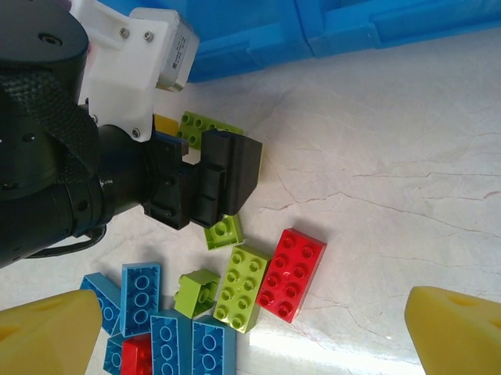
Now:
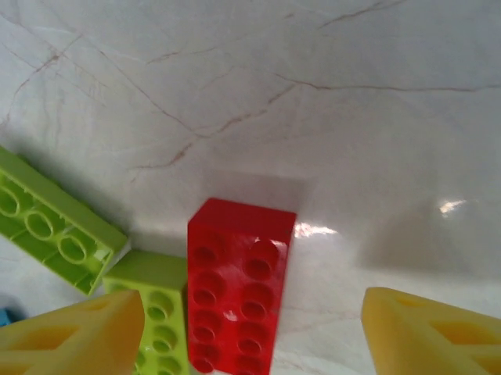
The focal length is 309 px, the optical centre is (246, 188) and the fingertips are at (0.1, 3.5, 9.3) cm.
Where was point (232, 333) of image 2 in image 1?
[284, 285]
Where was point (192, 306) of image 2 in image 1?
[270, 268]
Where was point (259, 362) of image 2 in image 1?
[291, 305]
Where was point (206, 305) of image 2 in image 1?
[277, 268]
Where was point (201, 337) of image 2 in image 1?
[269, 284]
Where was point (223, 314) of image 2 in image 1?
[283, 274]
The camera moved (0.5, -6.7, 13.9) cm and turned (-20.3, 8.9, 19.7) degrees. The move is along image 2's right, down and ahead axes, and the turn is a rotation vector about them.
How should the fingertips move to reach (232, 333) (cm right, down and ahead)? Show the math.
Same point in image 1: (284, 285)
Lens distortion: small
With the camera's turn undone = (284, 285) rotated by (20.3, -8.9, -19.7) degrees = (246, 165)
Shift in y = 165 - 333 = -168 px
Pixels from centre = 165 - 188 = -23 px
Depth = (focal length × move down - pixels from centre × move ahead) / shift = (309 × (-6.7) - (-23) × 13.9) / (-168) = (-2070.3 - (-319.7)) / (-168) = -1750.6 / (-168) = 10.4 cm
Right of the camera = (x - centre x) × depth / focal length = (232 - 246) × 10.4 / 309 = -0.5 cm
Down from the camera = (y - centre y) × depth / focal length = (333 - 188) × 10.4 / 309 = 4.9 cm
Offset = (right, down, depth) - fingertips = (-0.5, 4.9, 10.4) - (0.1, 3.5, 9.3) = (-0.6, 1.4, 1.1) cm
If I closed now, would that point be between the fingertips? maybe
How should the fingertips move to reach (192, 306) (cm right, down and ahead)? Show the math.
Same point in image 1: (270, 268)
Lens distortion: small
With the camera's turn undone = (270, 268) rotated by (20.3, -8.9, -19.7) degrees = (229, 154)
Shift in y = 154 - 306 = -152 px
Pixels from centre = 154 - 188 = -34 px
Depth = (focal length × move down - pixels from centre × move ahead) / shift = (309 × (-6.7) - (-34) × 13.9) / (-152) = (-2070.3 - (-472.6)) / (-152) = -1597.7 / (-152) = 10.5 cm
Right of the camera = (x - centre x) × depth / focal length = (192 - 246) × 10.5 / 309 = -1.8 cm
Down from the camera = (y - centre y) × depth / focal length = (306 - 188) × 10.5 / 309 = 4.0 cm
Offset = (right, down, depth) - fingertips = (-1.8, 4.0, 10.5) - (0.1, 3.5, 9.3) = (-1.9, 0.5, 1.2) cm
If I closed now, would that point be between the fingertips? maybe
